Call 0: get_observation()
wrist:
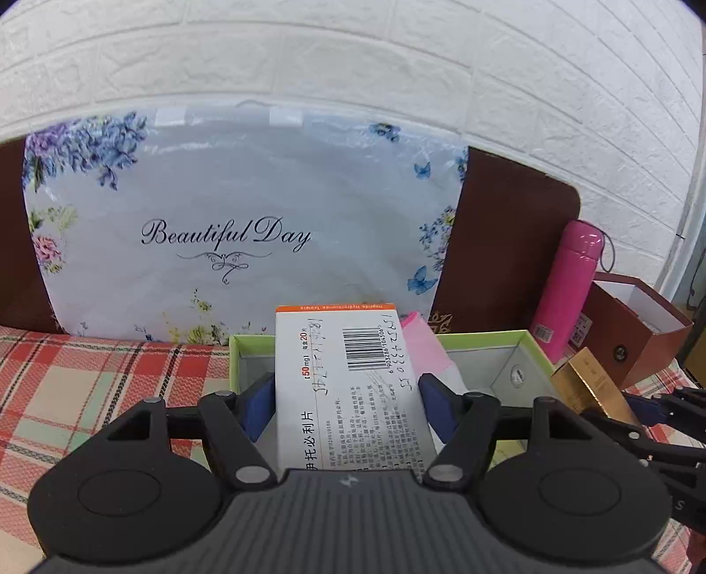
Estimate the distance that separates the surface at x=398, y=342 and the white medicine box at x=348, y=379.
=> about 3.2 cm
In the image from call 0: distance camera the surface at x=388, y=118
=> about 29.0 cm
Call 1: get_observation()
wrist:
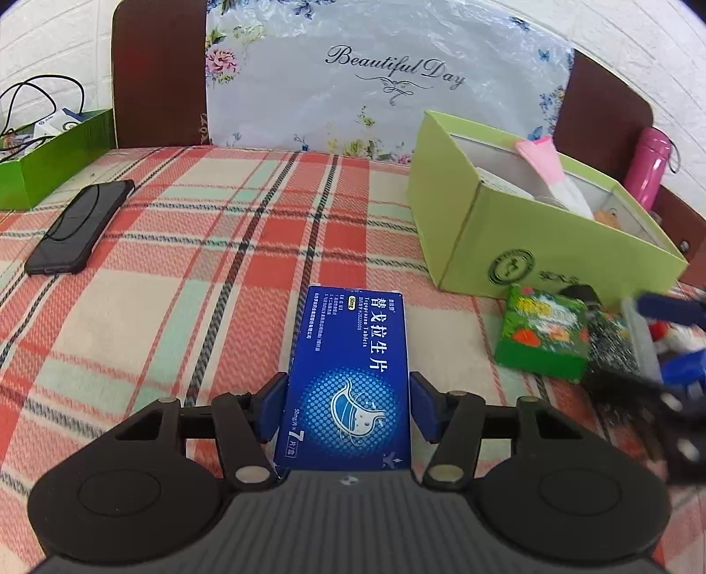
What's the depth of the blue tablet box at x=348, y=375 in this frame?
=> about 13.9 cm
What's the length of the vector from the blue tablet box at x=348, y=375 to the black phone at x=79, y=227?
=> about 27.5 cm
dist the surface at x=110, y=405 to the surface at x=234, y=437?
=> about 11.7 cm
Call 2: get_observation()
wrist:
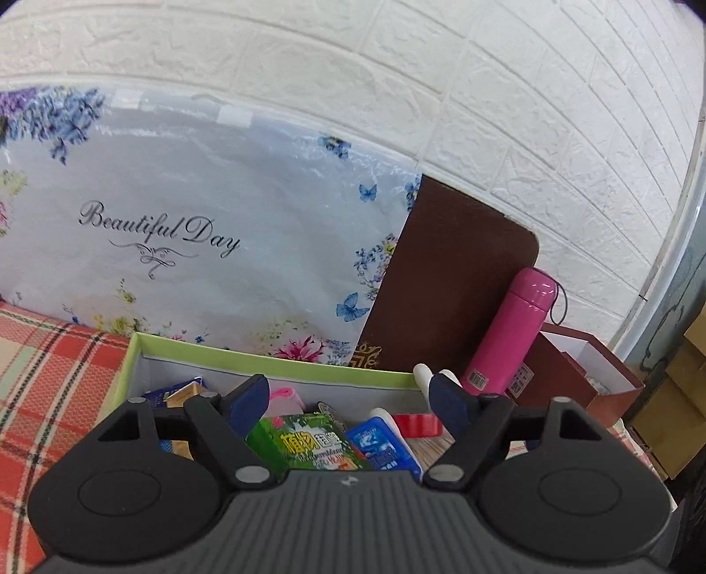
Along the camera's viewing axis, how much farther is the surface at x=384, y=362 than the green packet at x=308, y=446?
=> about 24.5 cm
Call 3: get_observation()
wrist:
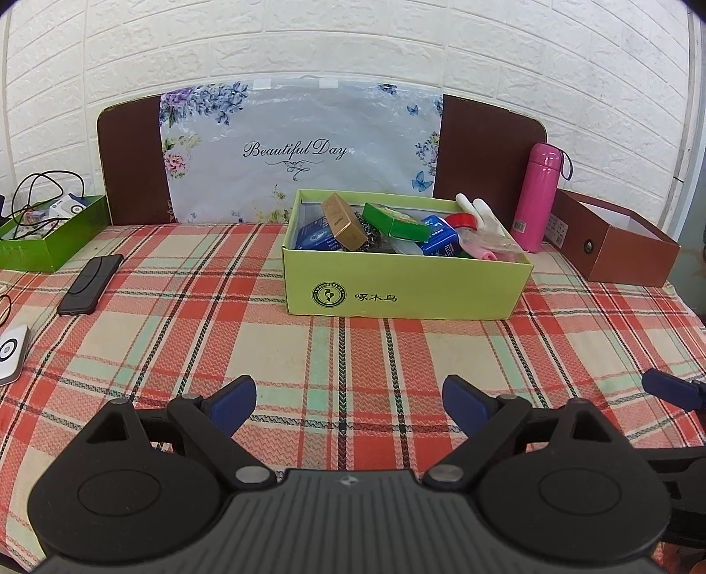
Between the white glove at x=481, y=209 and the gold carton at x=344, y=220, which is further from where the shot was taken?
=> the white glove
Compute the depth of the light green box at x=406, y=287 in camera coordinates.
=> about 34.7 cm
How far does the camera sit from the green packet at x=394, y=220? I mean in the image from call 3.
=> about 34.0 cm
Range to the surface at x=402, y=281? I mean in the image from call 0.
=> about 36.8 cm
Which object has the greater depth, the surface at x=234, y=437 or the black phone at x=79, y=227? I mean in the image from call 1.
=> the black phone at x=79, y=227
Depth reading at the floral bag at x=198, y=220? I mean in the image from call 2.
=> about 27.3 cm
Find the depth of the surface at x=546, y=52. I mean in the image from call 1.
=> about 28.2 cm
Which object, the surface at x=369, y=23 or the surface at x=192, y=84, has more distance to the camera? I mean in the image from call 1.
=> the surface at x=192, y=84
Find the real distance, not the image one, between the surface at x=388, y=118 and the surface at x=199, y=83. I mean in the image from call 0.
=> about 18.9 cm
